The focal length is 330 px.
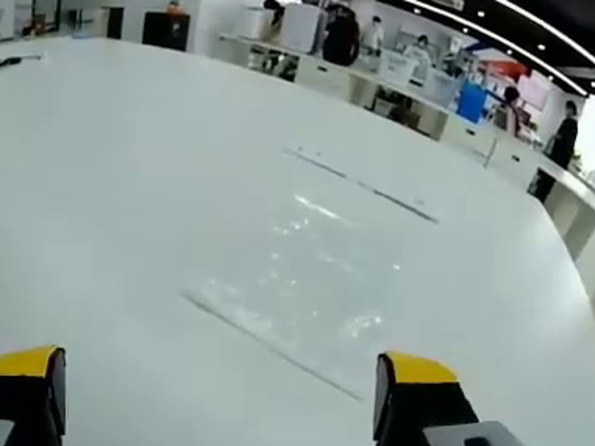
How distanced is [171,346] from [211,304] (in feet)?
0.18

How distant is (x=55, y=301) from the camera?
7.91 inches

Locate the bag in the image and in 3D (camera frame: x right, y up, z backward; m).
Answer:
[319,287], at (0.023, -0.063, -0.318)

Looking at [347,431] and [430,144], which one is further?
[430,144]

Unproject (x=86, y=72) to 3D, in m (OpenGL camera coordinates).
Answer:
(-0.577, 0.430, -0.715)

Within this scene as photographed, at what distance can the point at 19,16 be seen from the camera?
342.1 cm

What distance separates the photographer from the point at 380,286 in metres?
0.35

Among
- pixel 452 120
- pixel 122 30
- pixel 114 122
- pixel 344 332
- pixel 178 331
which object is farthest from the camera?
pixel 122 30

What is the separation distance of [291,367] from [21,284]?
230mm

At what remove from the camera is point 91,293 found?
0.730 ft

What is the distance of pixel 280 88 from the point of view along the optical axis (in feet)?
3.37

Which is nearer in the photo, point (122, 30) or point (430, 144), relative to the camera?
point (430, 144)

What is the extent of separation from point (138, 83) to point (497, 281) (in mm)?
886

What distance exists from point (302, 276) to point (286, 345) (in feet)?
0.28

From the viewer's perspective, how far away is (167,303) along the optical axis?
24.6cm

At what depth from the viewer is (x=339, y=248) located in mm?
382

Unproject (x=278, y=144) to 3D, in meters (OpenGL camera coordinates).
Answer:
(-0.032, 0.145, -0.595)

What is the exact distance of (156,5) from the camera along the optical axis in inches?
88.38
